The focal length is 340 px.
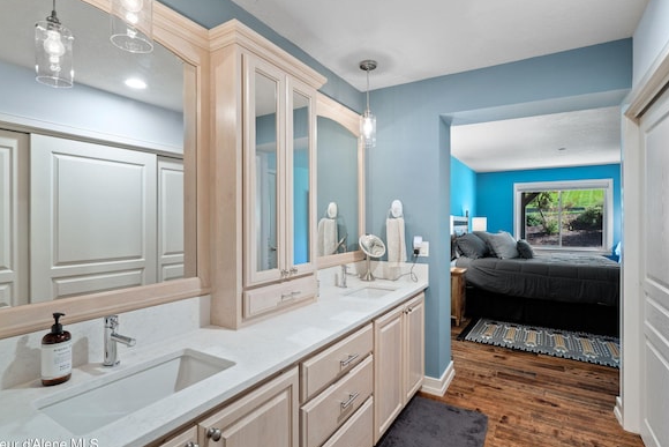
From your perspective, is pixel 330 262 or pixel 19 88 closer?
pixel 19 88

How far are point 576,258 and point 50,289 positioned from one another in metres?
5.70

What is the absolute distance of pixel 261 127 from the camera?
5.29 feet

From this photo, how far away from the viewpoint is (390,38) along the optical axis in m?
2.02

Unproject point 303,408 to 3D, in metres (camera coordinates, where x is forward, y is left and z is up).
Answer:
(1.31, 0.11, -0.70)

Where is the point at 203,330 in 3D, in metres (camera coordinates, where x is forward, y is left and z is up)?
(1.51, 0.56, -0.46)

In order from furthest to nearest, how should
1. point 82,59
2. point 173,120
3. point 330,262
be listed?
point 330,262, point 173,120, point 82,59

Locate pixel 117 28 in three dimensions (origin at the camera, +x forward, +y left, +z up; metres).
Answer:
(0.97, 0.60, 0.54)

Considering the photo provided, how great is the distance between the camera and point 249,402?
1.08 m

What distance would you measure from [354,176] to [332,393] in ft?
5.55

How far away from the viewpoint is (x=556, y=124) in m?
3.96

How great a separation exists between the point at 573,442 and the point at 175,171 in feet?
8.57

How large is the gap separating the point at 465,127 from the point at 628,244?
251cm

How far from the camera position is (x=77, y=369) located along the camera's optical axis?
1166mm

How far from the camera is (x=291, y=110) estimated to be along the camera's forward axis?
1.79m

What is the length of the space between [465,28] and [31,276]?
2247 millimetres

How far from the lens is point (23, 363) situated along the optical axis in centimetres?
107

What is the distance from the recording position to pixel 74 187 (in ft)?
3.86

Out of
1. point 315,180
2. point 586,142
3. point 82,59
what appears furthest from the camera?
point 586,142

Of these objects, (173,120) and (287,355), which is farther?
(173,120)

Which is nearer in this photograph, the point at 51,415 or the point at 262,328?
the point at 51,415

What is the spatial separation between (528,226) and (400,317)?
21.7 feet

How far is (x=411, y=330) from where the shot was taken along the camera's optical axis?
2.26m
